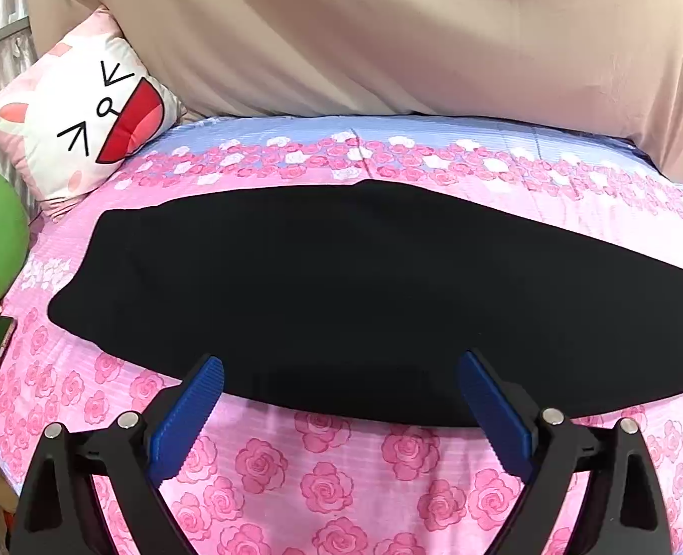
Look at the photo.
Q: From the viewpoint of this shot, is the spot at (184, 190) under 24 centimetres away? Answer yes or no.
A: No.
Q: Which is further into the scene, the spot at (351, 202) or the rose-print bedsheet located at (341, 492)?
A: The spot at (351, 202).
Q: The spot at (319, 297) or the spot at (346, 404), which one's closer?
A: The spot at (346, 404).
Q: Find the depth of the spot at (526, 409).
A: Approx. 7 centimetres.
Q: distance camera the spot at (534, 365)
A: Approx. 18 centimetres.
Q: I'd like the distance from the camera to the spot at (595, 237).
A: Approx. 27 centimetres.
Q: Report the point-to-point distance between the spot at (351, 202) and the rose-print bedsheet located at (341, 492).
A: Approx. 24 centimetres.
